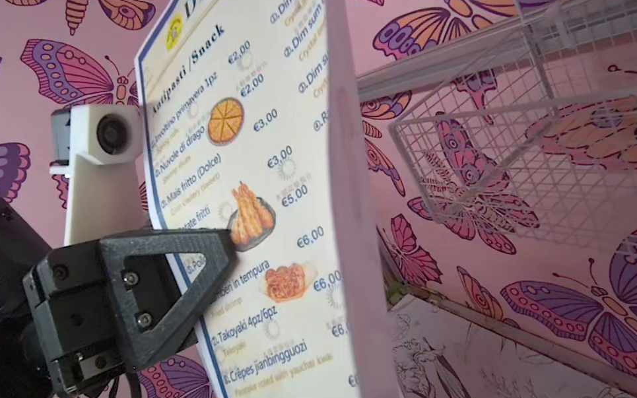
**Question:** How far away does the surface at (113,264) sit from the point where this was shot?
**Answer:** around 0.220 meters

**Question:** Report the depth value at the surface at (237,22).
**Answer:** around 0.195 meters

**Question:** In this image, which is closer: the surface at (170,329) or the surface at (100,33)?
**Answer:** the surface at (170,329)

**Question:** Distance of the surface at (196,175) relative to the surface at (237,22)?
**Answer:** around 0.071 meters

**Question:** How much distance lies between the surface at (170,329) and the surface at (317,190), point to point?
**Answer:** around 0.101 meters

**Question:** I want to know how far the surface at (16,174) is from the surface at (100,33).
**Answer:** around 0.253 meters

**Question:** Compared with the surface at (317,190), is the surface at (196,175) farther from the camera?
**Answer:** yes

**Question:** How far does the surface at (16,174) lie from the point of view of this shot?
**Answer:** around 0.678 meters

